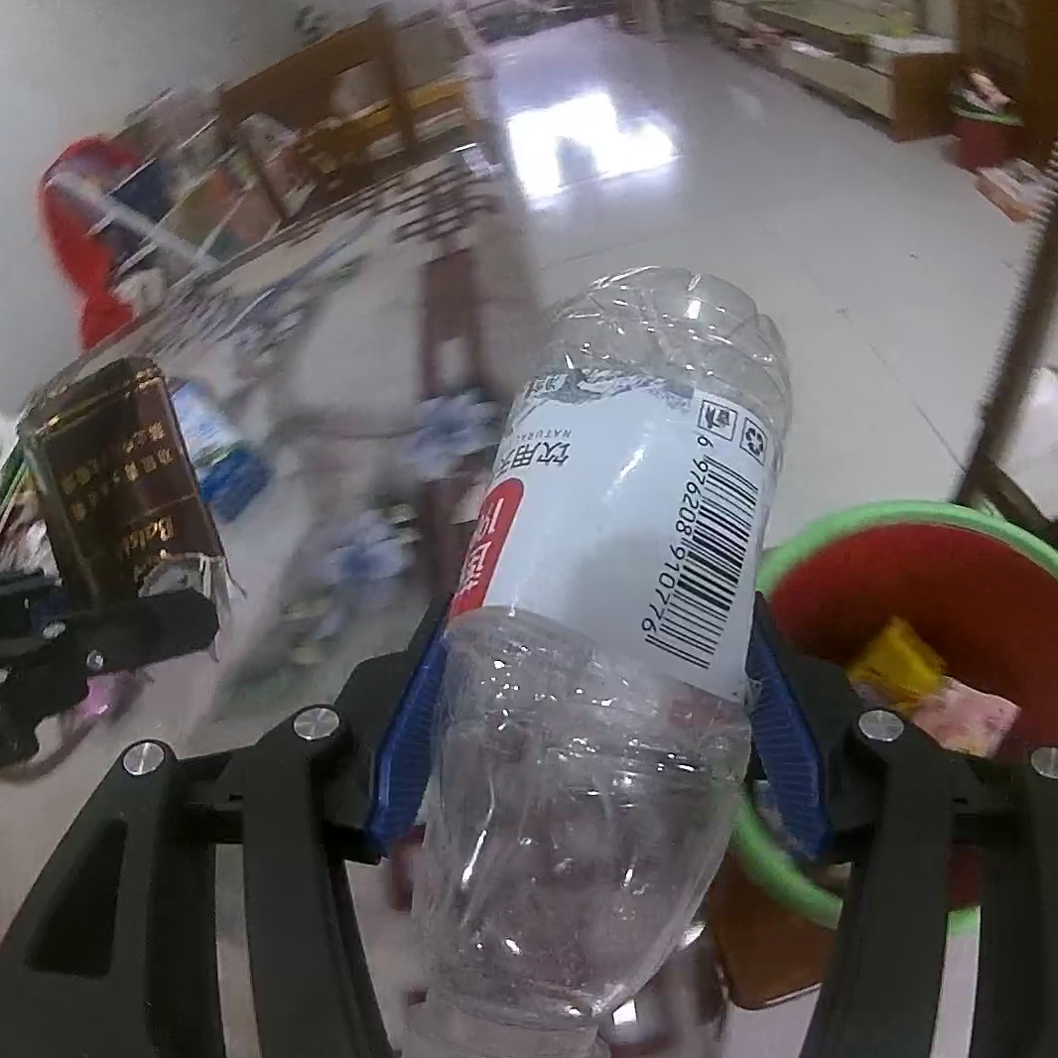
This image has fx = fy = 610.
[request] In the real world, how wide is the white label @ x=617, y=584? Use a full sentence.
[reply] The width of the white label @ x=617, y=584 is 4.7 cm.
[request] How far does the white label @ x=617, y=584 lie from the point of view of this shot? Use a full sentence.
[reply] The white label @ x=617, y=584 has a depth from the camera of 8.8 cm.
